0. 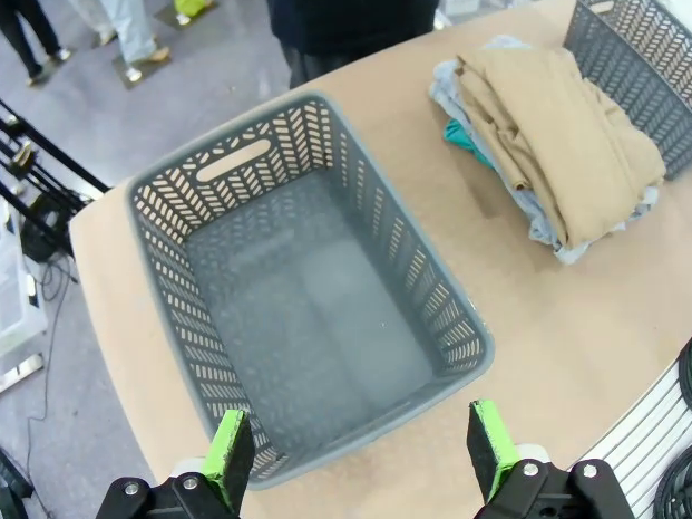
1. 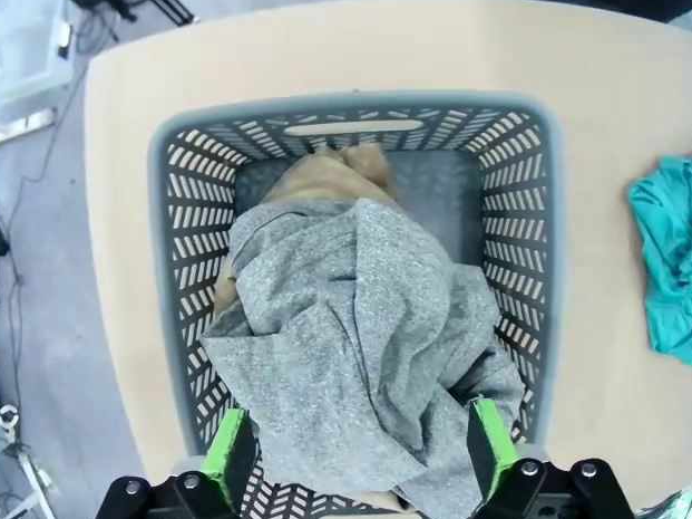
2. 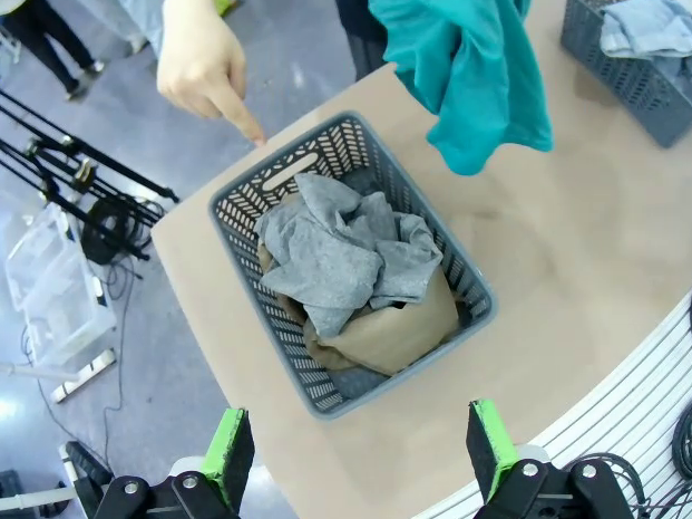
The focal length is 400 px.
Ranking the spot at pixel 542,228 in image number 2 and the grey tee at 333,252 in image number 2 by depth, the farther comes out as the spot at pixel 542,228 in image number 2.
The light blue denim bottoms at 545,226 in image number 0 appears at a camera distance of 0.401 m.
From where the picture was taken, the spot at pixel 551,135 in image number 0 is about 0.368 m away.
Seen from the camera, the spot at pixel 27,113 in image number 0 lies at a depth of 1.775 m.
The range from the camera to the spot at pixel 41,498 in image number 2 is 1.095 m.
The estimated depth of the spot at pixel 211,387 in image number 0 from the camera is 0.319 m.
